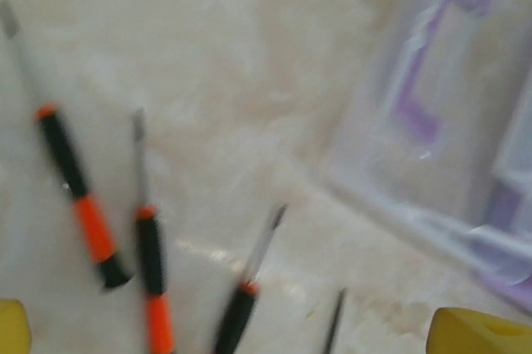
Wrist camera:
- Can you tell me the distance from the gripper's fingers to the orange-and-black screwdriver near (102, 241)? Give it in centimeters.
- 13.5 cm
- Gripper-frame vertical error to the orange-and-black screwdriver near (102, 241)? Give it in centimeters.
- 5.5 cm down
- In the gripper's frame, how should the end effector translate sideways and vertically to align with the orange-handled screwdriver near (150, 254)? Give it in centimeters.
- 4.0 cm left; 6.7 cm down
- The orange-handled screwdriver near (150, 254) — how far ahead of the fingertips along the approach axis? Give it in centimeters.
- 11.3 cm
